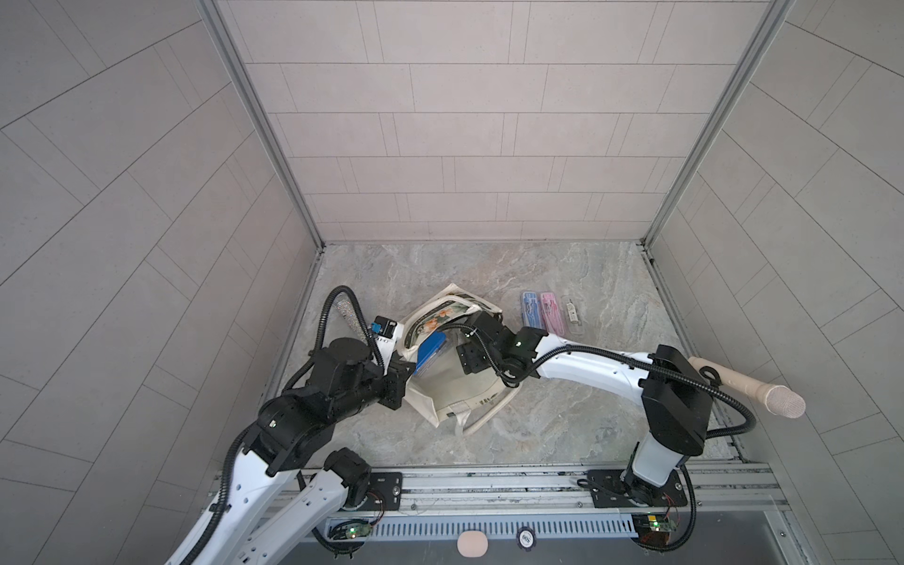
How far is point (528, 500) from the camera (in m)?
0.725
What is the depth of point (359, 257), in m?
1.162
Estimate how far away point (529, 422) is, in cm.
83.1
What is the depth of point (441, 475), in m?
0.762
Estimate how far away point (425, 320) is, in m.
0.761
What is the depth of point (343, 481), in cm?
61.6
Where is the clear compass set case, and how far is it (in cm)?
(573, 314), 100.9 cm
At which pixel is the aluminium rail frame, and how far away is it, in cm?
(352, 493), 63.4 cm
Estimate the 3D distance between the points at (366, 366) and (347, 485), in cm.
29.1
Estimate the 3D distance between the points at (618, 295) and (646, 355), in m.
0.616
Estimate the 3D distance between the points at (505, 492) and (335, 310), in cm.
64.8
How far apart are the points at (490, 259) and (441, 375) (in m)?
0.455
